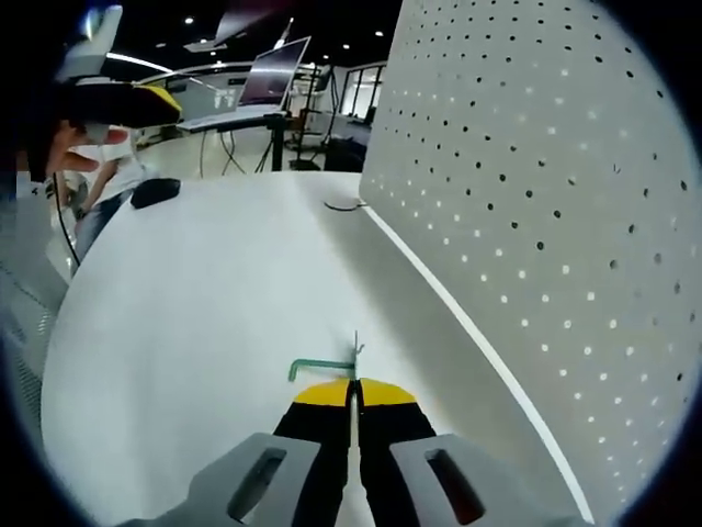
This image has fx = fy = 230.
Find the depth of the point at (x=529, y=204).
122 millimeters
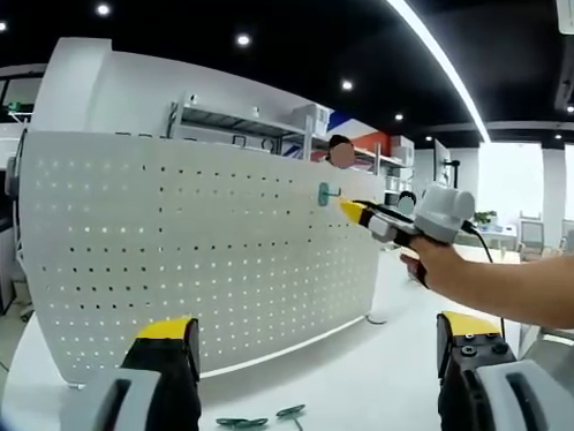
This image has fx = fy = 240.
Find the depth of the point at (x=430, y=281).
281 millimeters
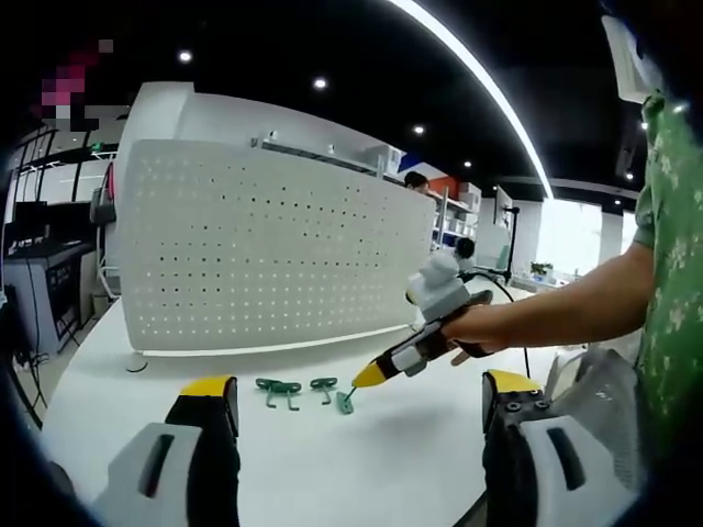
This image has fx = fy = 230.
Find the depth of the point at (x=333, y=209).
439 millimeters
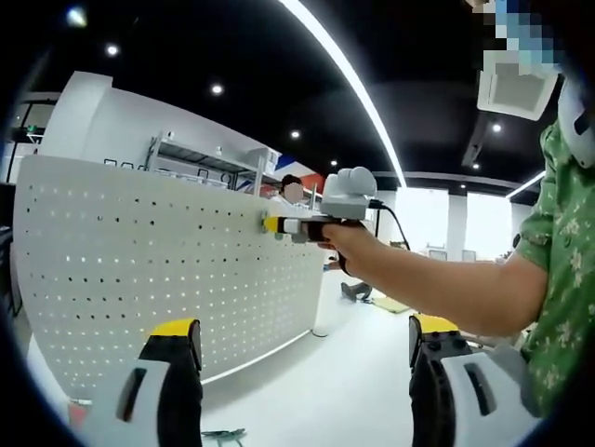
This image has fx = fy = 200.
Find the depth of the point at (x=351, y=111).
2617 millimeters
